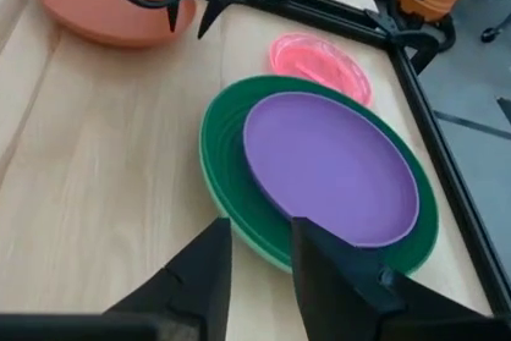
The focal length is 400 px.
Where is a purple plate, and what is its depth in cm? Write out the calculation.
Location: (329, 168)
Edge pixels: (244, 130), (418, 204)
Size in the image = sqrt((418 - 244)^2 + (204 - 130)^2) = 189 px
Real size ≈ 18.8 cm
Depth = focal length * real size / size in the image = 400 * 18.8 / 189 = 39.8 cm
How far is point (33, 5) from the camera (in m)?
0.45
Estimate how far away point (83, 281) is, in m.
0.29
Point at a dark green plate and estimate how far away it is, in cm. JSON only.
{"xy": [261, 225], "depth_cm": 32.4}
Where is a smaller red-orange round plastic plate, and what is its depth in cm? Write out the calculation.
Location: (307, 58)
Edge pixels: (271, 46), (369, 82)
Size in the image = sqrt((369 - 271)^2 + (82 - 46)^2) = 104 px
Real size ≈ 15.3 cm
Depth = focal length * real size / size in the image = 400 * 15.3 / 104 = 58.8 cm
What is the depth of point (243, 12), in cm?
59.0
